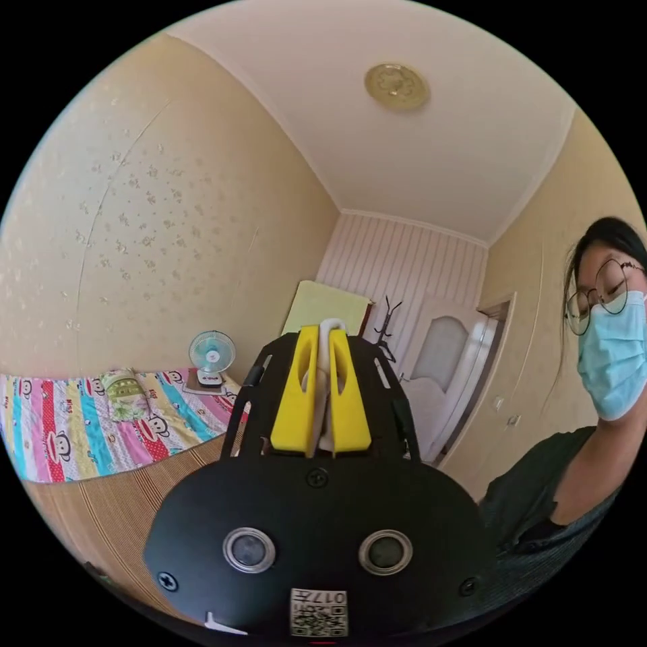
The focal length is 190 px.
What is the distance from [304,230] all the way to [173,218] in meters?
1.688

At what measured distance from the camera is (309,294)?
101.26 inches

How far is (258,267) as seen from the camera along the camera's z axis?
6.448 ft

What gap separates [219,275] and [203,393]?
3.490 feet

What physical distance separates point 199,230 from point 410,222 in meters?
2.713

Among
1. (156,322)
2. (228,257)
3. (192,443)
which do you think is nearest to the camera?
(192,443)

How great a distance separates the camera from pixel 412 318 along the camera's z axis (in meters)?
2.323

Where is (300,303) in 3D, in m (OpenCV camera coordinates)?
(-0.350, -0.370, 2.606)

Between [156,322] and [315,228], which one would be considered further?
[315,228]

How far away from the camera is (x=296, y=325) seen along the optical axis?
251.3 cm

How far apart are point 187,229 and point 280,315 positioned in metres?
1.572

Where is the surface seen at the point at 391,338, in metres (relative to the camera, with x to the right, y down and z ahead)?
(0.860, 0.109, 2.396)

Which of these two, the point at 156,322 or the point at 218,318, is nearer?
the point at 156,322

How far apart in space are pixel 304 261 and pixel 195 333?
1732 millimetres

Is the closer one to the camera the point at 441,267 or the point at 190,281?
the point at 190,281

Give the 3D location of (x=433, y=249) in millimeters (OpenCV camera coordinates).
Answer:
(1501, -1140, 2280)

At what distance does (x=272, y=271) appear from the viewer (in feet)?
7.120

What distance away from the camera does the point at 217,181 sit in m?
1.154

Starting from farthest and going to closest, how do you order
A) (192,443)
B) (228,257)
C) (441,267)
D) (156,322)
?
(441,267), (228,257), (156,322), (192,443)

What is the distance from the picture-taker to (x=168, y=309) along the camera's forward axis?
123.2 centimetres

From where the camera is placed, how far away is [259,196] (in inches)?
62.39

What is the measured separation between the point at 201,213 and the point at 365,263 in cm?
214.7

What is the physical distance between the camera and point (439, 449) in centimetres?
195.7
